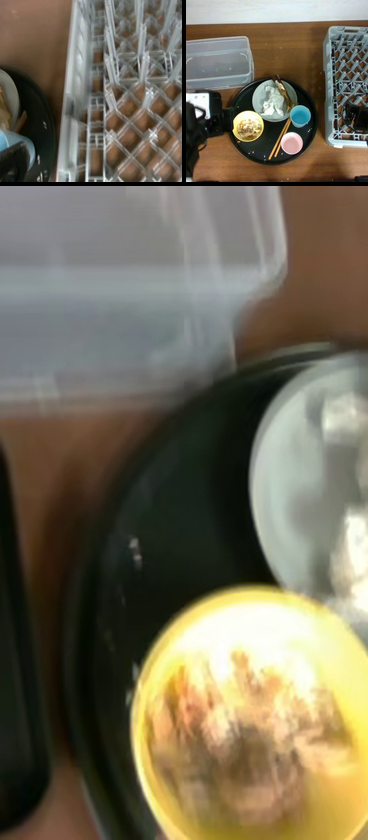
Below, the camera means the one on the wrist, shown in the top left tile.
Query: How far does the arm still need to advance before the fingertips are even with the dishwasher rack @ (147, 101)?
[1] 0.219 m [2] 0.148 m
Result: 2
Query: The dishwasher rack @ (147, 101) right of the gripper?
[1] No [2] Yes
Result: 2
